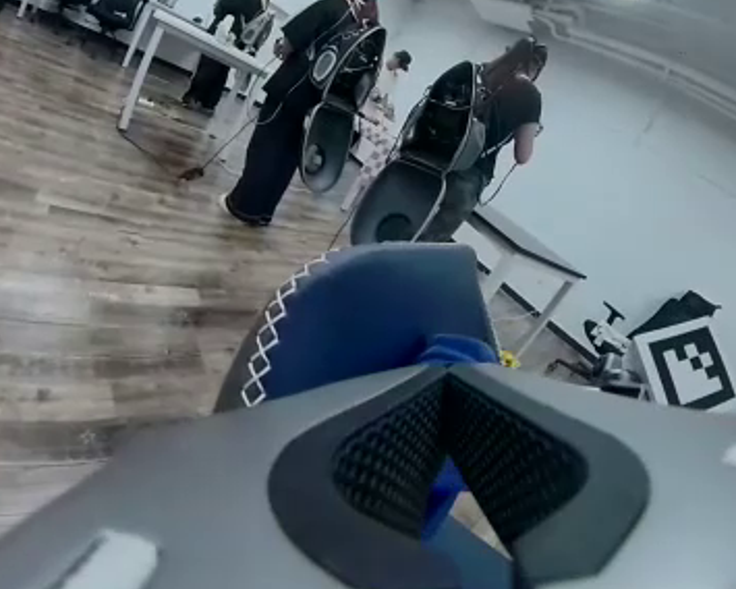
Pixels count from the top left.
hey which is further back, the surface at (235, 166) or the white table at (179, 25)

surface at (235, 166)

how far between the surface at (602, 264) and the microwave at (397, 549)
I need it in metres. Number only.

Not in the image.

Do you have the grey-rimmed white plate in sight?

No.

